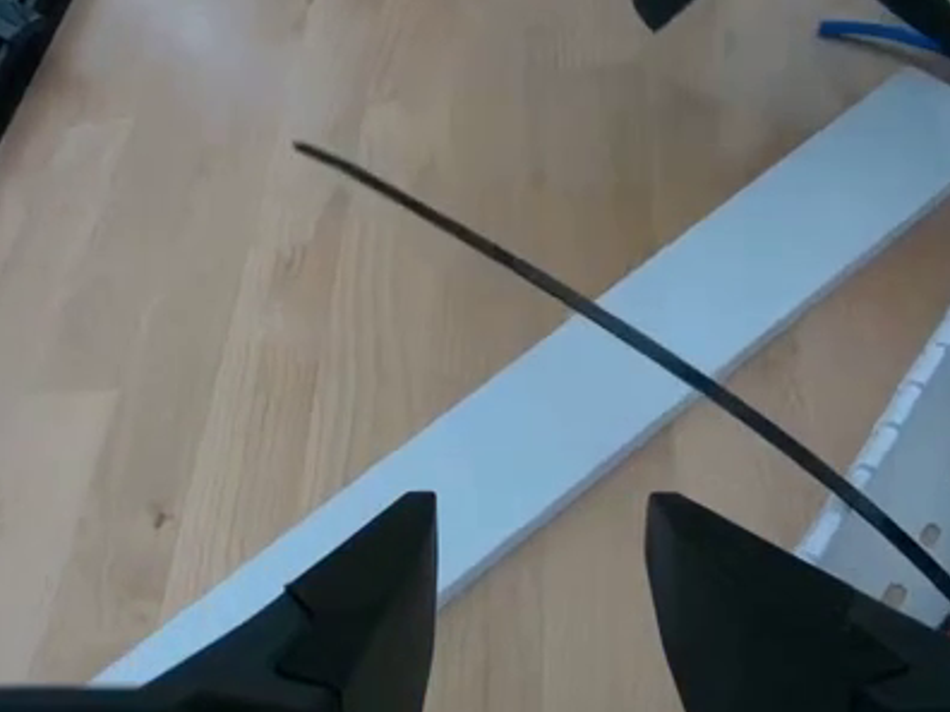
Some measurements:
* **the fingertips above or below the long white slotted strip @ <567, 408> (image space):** Below.
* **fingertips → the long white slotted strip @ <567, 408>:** 156 millimetres.
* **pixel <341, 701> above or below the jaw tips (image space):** Below.
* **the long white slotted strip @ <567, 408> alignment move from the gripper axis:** Right by 19 millimetres; down by 40 millimetres.
